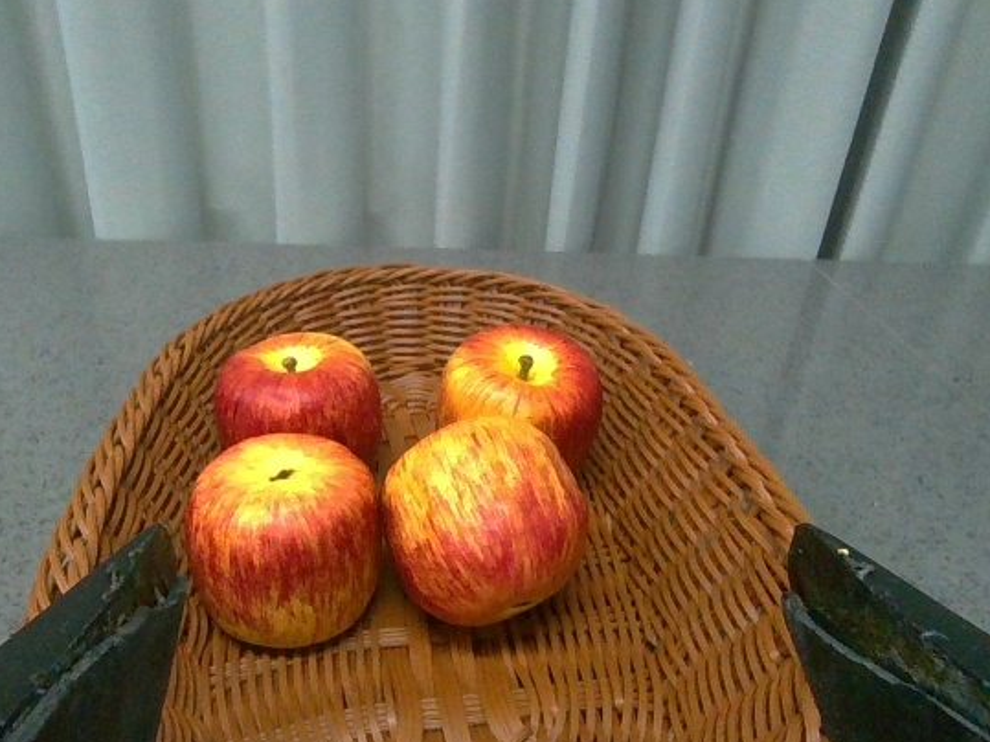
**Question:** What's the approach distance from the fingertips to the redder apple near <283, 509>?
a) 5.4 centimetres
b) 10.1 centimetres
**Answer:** b

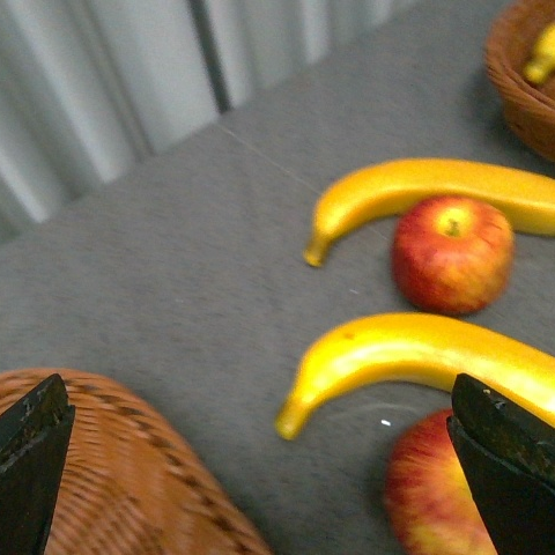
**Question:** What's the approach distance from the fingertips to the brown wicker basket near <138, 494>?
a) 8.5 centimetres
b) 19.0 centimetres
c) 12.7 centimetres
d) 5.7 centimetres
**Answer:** a

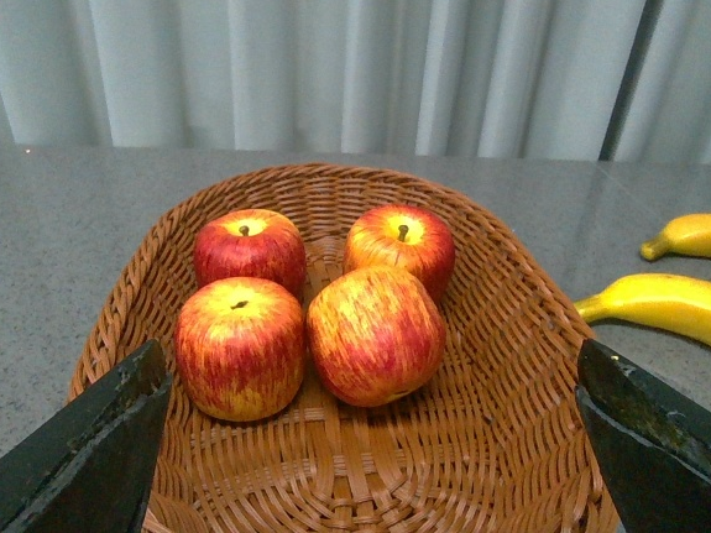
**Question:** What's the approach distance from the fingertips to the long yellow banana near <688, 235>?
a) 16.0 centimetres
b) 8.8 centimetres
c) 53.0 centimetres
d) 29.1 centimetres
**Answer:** d

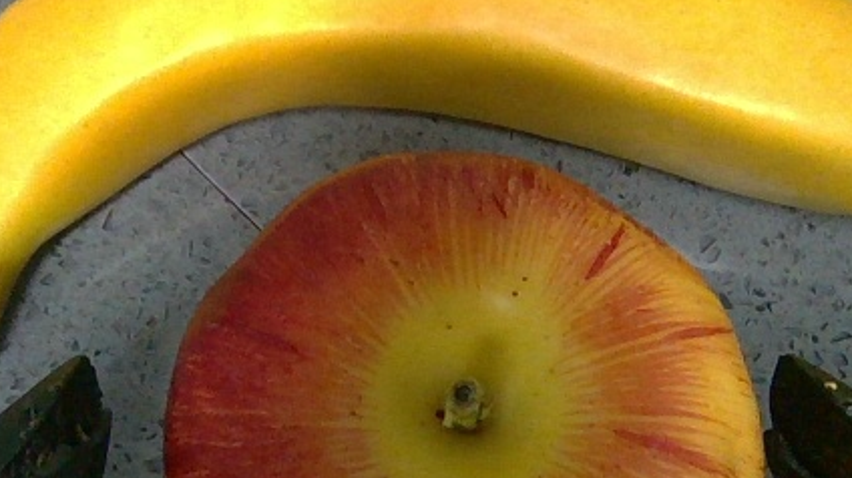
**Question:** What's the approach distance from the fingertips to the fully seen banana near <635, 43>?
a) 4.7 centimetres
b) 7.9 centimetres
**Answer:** a

